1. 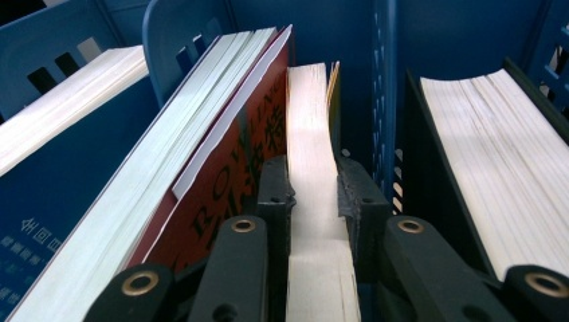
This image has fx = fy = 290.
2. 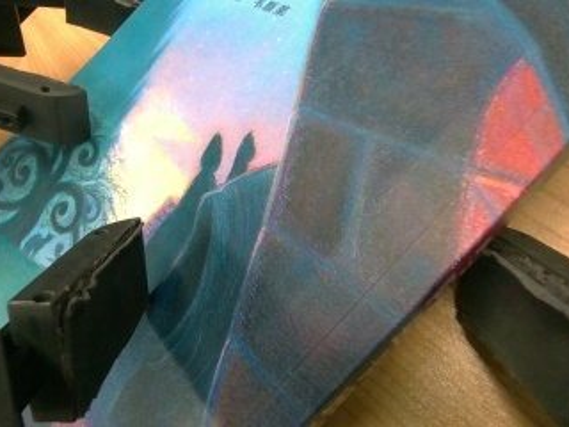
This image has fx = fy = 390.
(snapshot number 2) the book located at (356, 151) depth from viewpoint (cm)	8.7
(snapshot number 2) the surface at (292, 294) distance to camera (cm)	8.0
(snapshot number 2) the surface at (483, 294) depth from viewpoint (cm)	7.6
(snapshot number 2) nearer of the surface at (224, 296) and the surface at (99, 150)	surface at (224, 296)
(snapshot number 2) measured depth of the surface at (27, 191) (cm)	14.0
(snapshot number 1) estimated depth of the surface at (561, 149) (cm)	9.8
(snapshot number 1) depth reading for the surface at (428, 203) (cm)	13.0
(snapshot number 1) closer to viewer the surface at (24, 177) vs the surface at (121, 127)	surface at (24, 177)
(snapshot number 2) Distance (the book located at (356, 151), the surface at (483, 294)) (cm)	3.8
